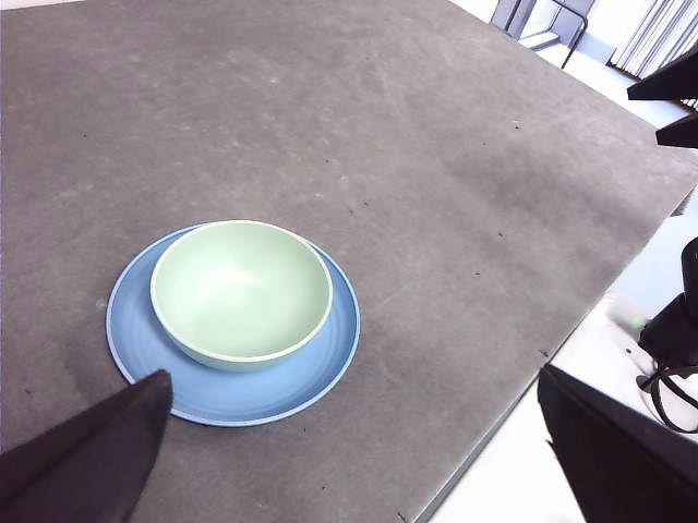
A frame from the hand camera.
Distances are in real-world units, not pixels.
The distance from the spot at column 109, row 331 to the spot at column 440, row 263 is 324 mm.
Straight-line distance, the spot at column 506, row 340 to the spot at column 196, row 478: 304 mm.
From where the picture was taken, the spot at column 109, row 331 is about 384 mm away.
When the spot at column 678, row 474 and the spot at column 65, row 84 are compared by distance to the camera, the closer is the spot at column 678, row 474.
Between the spot at column 196, row 478 and the spot at column 677, row 486, the greater distance from the camera belongs to the spot at column 196, row 478.
The distance from the camera to the spot at column 506, row 340 is 488 mm.
A straight line from the spot at column 65, row 84 to the spot at column 678, row 474 would be 689 mm long.
The picture puts the spot at column 440, row 263 at a depth of 537 mm.
